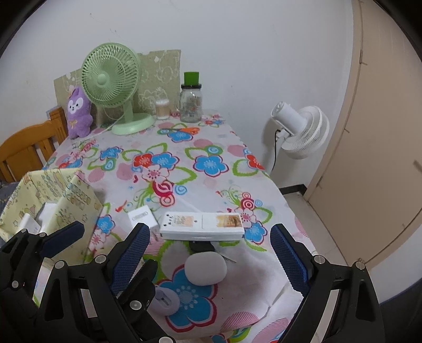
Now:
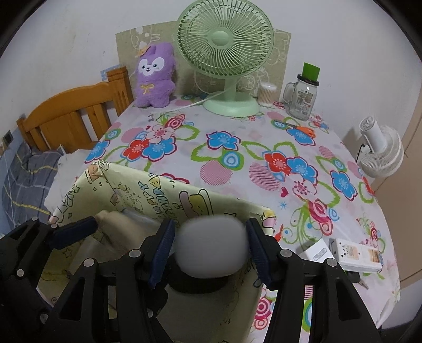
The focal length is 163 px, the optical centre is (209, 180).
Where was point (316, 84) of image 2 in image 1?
[199, 86]
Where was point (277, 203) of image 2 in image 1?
[127, 187]
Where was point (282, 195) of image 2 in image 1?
[134, 181]
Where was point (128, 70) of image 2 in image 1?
[64, 109]
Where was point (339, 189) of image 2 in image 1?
[199, 169]
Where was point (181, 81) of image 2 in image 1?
[100, 113]
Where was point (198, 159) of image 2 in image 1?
[90, 168]
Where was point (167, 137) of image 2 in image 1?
[79, 158]
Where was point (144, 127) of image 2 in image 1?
[69, 153]
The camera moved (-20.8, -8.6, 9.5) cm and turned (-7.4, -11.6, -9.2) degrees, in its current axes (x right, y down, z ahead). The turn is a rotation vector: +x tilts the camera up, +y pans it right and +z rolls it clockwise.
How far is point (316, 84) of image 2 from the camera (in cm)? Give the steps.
In image 1: (199, 86)
Lens distortion: too large to triangulate
Depth: about 33.9 cm
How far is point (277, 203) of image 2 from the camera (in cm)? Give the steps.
In image 1: (127, 187)
Lens distortion: too large to triangulate
Depth: about 23.8 cm
